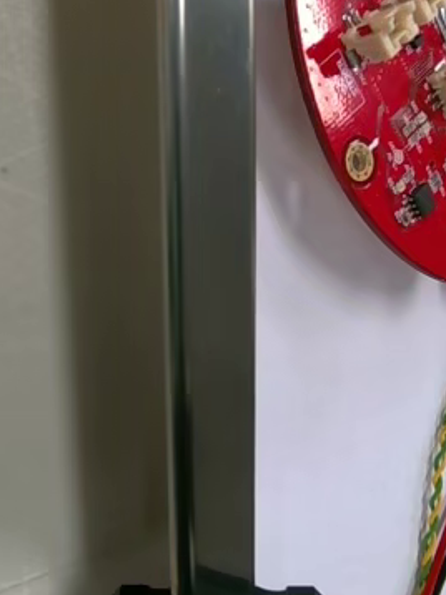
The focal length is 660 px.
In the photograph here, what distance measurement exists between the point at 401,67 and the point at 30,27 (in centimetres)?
6.5

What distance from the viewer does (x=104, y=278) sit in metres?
0.105

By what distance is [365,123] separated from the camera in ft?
0.375

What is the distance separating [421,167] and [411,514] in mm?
81

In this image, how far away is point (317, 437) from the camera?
13.6 cm

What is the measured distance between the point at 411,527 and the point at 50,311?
10.1cm

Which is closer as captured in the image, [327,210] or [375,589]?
[327,210]

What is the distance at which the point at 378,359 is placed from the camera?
0.140 m

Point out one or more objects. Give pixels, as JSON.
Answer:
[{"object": "tray", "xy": [210, 172]}]

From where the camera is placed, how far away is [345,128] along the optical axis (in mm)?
112

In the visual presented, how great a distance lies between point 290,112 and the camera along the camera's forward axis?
117 millimetres

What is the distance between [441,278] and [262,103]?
0.049 metres

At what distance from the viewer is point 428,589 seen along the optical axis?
159 mm

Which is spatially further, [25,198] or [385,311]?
[385,311]

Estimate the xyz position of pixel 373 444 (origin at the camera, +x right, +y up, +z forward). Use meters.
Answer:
(0.033, -0.032, 0.144)

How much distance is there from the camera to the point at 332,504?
140 mm

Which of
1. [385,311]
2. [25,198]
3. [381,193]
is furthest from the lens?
[385,311]

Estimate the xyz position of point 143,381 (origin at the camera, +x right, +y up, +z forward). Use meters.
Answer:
(-0.013, -0.014, 0.112)
